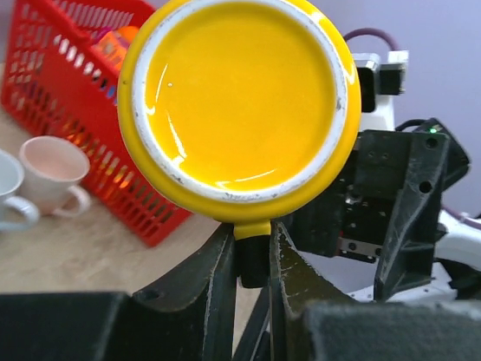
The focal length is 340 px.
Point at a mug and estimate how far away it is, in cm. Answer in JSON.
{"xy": [5, 168], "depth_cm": 43.8}
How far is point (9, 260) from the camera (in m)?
0.44
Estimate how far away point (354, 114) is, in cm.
10.8
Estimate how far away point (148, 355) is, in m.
0.04
